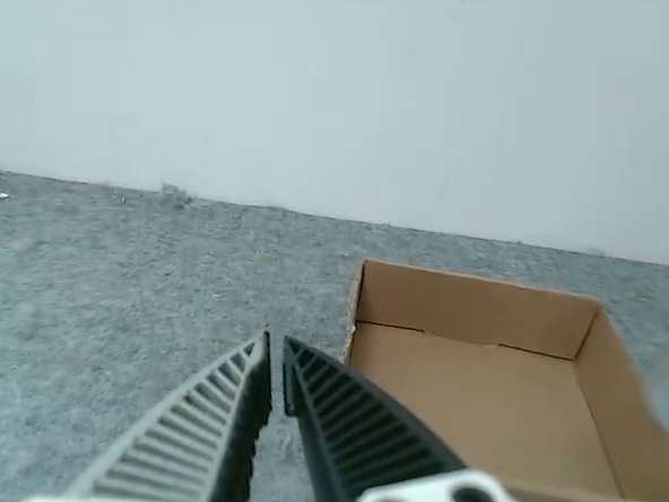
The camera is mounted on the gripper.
If I'm looking through this camera, how far away is pixel (651, 262)? Measure in metres.
about 0.532 metres
Distance of pixel (474, 16) from the lens? Measure in metres.
about 0.432 metres
Which is nearer to the camera, would you say: pixel (503, 17) or pixel (118, 390)?
pixel (118, 390)
